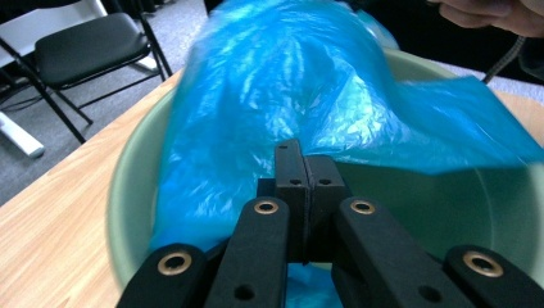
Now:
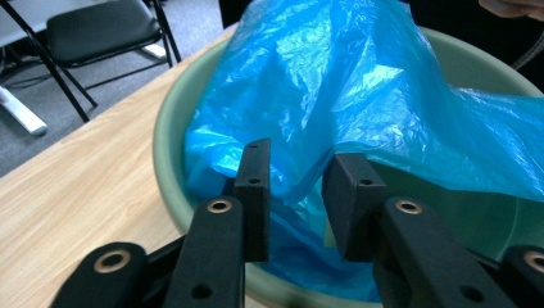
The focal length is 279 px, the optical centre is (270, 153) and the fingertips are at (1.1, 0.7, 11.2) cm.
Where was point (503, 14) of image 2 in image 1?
[464, 25]
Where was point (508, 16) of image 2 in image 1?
[470, 26]
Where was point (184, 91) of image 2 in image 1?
[148, 132]
